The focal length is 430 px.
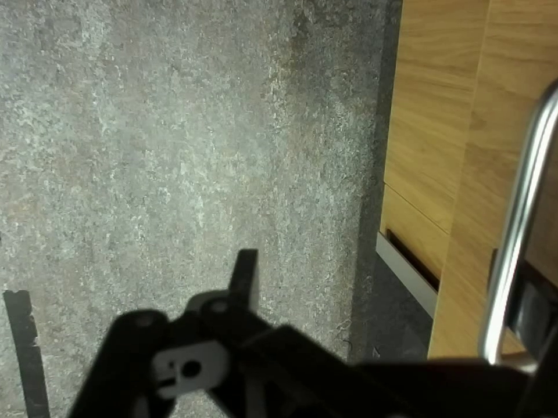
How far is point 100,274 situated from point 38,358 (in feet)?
0.856

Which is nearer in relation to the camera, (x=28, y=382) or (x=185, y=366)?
(x=185, y=366)

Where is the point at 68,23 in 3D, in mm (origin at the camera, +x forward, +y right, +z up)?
(737, -359, 317)

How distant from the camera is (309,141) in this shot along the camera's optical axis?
900mm

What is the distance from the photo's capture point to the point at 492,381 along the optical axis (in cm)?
8.9

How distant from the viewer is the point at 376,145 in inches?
37.10

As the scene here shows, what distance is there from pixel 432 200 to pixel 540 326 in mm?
606

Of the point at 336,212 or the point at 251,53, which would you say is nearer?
the point at 251,53

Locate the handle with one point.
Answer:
(526, 186)

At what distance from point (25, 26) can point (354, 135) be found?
637 mm

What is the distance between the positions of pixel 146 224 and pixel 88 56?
0.341m

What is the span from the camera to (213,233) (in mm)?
941

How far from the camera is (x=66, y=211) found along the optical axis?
864mm

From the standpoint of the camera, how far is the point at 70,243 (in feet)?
2.922

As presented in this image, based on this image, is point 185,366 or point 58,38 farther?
point 58,38

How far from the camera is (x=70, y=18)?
0.735 m

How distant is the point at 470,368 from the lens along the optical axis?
93 mm

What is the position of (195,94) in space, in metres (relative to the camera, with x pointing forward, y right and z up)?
(0.820, -0.160, 0.220)
